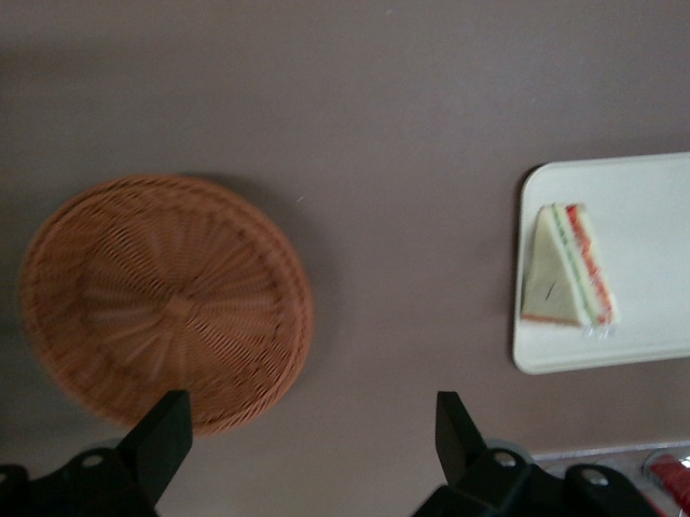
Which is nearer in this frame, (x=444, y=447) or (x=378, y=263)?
(x=444, y=447)

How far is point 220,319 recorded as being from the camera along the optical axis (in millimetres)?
475

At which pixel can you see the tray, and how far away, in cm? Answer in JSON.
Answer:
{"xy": [647, 215], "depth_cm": 49.4}

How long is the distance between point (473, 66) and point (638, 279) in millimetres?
334

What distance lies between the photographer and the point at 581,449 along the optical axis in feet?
1.937

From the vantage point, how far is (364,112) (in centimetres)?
43.5

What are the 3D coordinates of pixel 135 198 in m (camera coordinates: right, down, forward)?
(-0.208, -0.064, 0.408)

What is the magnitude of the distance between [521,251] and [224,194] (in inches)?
13.27

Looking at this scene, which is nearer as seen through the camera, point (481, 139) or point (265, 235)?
point (265, 235)

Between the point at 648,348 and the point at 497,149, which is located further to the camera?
the point at 648,348

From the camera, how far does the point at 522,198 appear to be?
472mm

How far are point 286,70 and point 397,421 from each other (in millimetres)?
443

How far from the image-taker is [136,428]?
0.120m

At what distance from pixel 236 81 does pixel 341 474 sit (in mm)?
506

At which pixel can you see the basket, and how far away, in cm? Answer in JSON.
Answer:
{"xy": [162, 303], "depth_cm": 46.4}

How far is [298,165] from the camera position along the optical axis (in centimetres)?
44.4

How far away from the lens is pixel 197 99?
0.418 m

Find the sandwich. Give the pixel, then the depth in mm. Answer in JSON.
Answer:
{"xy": [566, 270], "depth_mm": 435}

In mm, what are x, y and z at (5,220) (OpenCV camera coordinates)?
(-359, -46, 436)

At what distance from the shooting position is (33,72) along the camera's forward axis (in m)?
0.400
